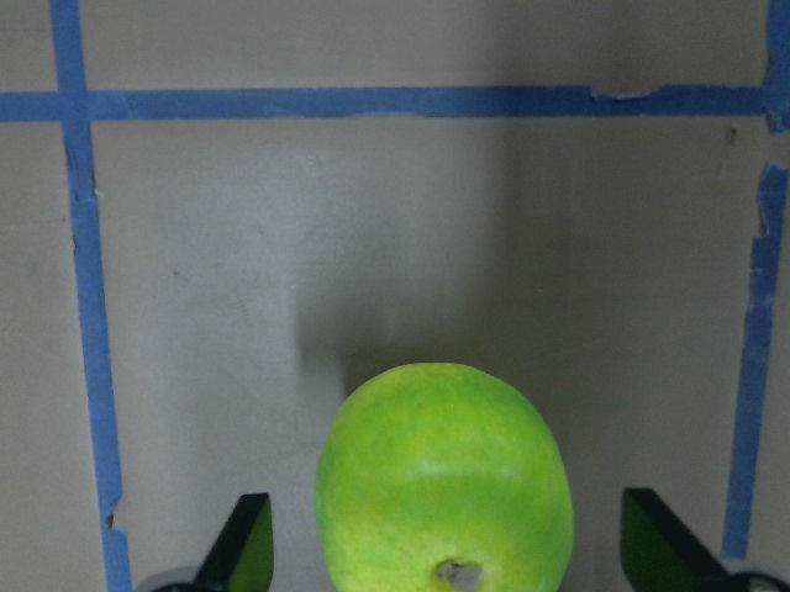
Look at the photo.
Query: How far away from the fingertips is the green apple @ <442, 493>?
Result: 1.5 cm
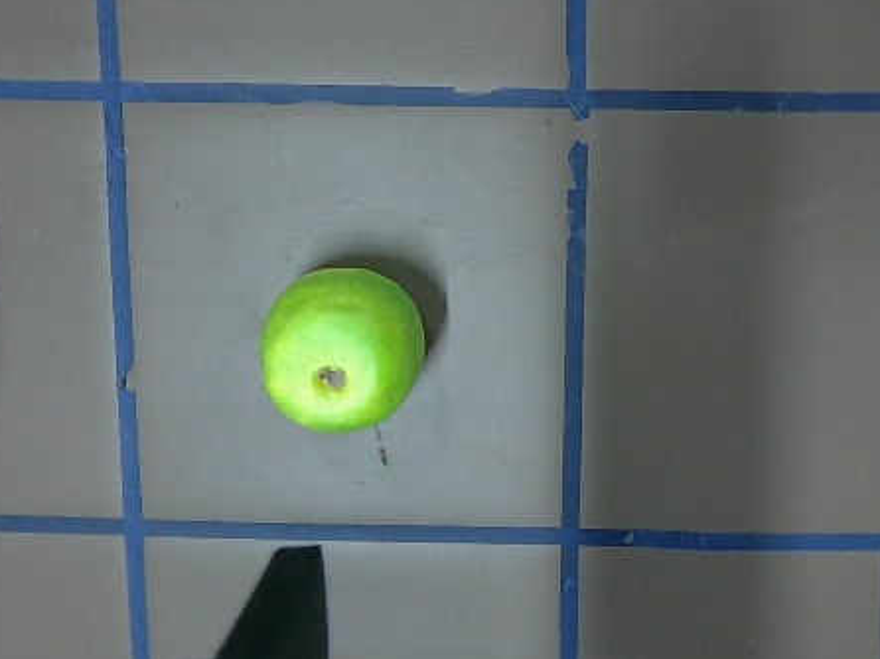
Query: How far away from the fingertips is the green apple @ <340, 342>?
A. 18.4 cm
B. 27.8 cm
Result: B
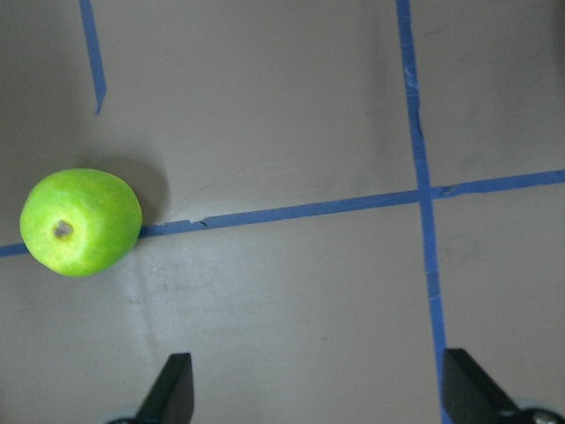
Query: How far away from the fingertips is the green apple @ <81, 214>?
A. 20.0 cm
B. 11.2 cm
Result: A
